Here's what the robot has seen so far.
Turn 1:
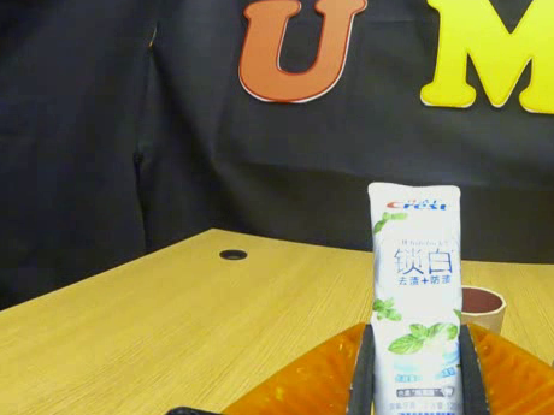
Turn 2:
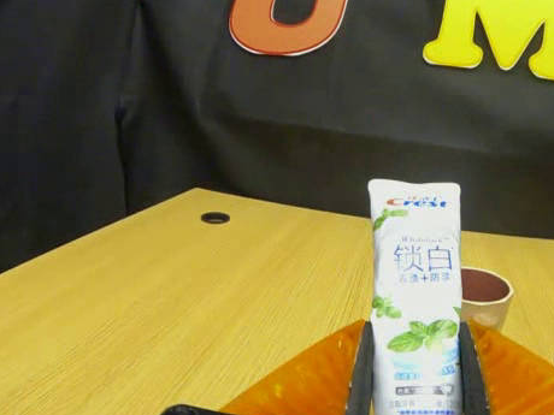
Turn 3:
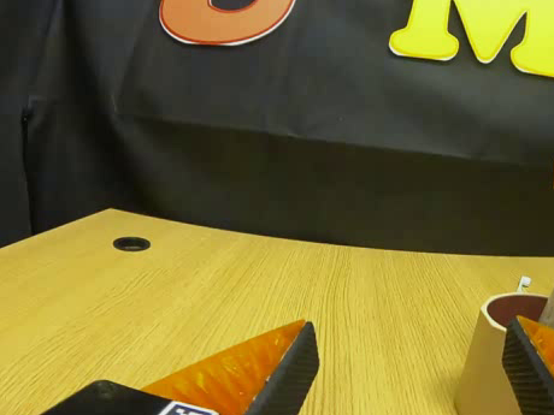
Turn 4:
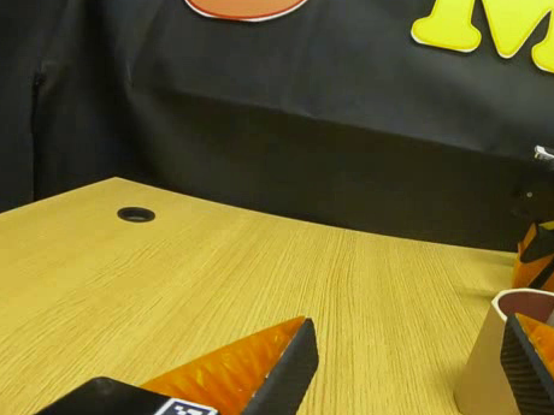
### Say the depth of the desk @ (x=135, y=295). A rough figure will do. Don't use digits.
Three hundred twenty-four millimetres.

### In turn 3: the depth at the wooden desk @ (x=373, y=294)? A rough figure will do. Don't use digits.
Four hundred twenty-six millimetres.

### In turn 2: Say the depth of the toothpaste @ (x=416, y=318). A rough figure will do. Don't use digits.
One hundred twenty-one millimetres.

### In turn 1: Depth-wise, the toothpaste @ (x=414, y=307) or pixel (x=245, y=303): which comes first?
The toothpaste @ (x=414, y=307).

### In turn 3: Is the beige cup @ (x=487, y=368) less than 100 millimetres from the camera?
No.

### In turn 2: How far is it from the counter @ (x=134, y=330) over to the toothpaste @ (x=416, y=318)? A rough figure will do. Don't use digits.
Three hundred thirty-six millimetres.

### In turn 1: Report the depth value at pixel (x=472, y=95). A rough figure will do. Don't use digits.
Six hundred twenty millimetres.

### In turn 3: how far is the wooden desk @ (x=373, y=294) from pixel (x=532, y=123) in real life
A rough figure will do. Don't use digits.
Three hundred eighty millimetres.

